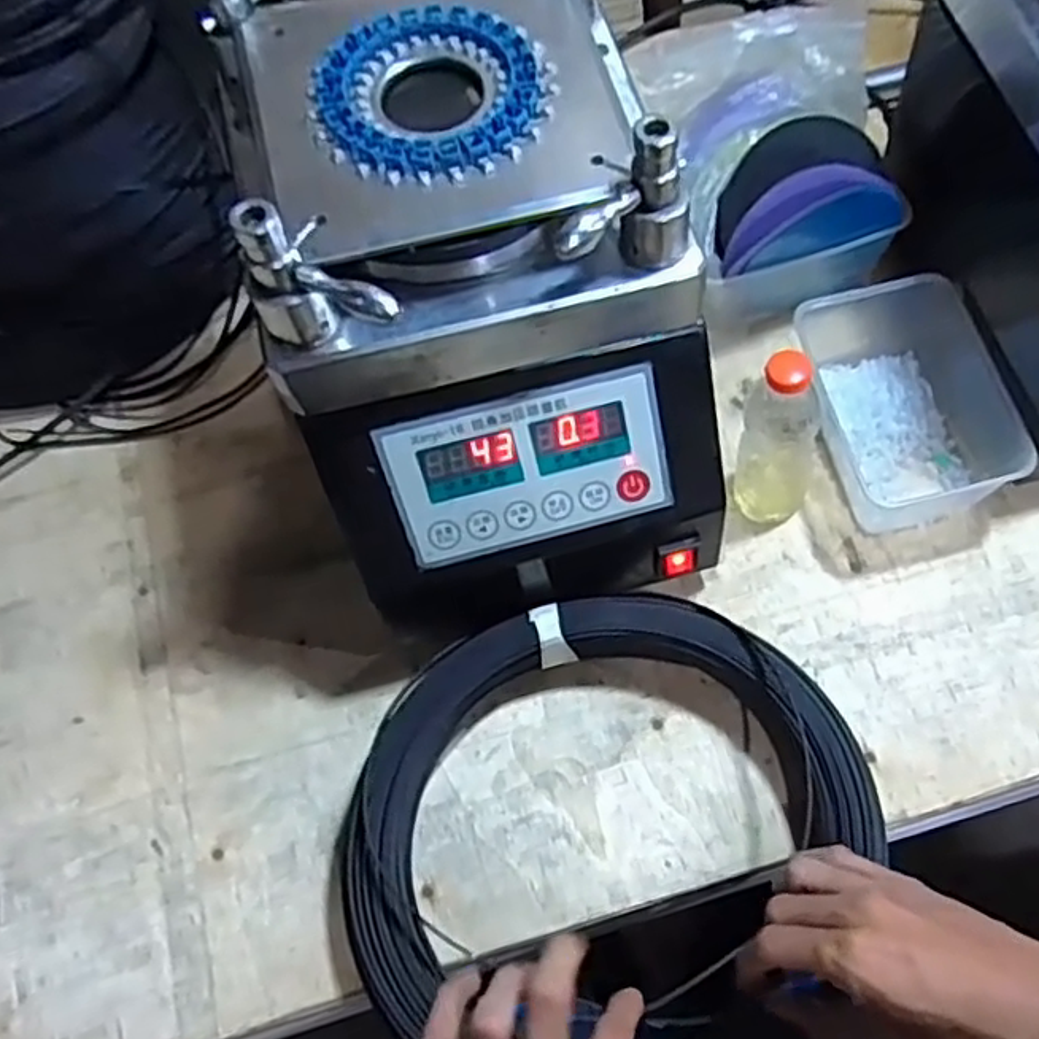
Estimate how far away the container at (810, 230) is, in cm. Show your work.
Edges: (796, 117), (796, 307)
Real size ≈ 14.1 cm
Apparent size = 307 − 117 = 190 px
Focal length ≈ 910 px
Depth = focal length × real size / apparent size = 910 × 14.1 / 190 = 67.5 cm
